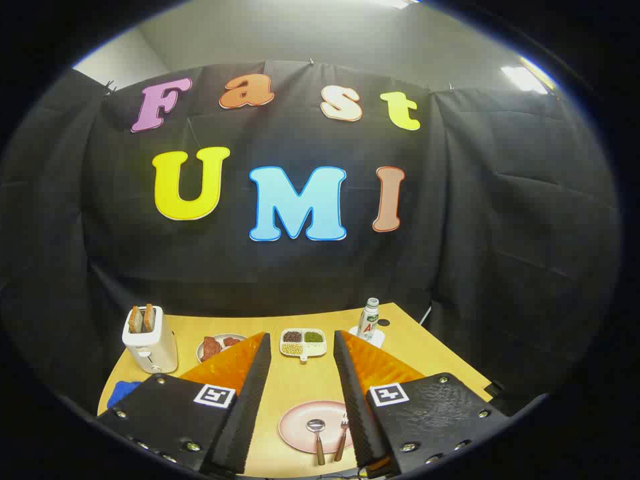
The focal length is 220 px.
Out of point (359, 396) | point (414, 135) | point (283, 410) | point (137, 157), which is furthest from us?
point (414, 135)

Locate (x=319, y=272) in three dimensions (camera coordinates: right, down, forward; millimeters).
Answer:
(0, 108, 632)

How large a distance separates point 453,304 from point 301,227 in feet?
2.116

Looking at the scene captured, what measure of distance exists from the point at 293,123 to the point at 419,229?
0.560 m

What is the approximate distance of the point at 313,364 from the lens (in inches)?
15.94

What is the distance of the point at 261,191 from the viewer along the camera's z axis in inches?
21.37

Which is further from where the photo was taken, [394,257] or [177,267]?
[394,257]

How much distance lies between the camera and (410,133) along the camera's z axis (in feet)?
2.067

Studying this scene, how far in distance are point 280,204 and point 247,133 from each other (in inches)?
9.67

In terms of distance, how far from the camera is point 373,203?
637 millimetres

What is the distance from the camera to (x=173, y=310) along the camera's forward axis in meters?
0.526

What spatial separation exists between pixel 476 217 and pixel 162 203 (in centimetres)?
97.8

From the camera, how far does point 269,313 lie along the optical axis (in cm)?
61.2

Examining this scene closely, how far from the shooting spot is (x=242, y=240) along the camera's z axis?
0.559 m

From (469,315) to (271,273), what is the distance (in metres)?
0.737

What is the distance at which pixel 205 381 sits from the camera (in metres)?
0.062

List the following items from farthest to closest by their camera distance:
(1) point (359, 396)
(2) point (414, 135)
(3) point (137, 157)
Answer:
1. (2) point (414, 135)
2. (3) point (137, 157)
3. (1) point (359, 396)

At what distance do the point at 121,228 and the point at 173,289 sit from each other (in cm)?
26.7

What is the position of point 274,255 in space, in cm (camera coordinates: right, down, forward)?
(-12.4, 4.7, 58.6)

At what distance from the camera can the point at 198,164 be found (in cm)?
48.0

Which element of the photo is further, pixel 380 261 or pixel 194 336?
pixel 380 261

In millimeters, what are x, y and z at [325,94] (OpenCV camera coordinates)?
(26, -511, 526)

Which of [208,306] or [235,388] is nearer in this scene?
[235,388]
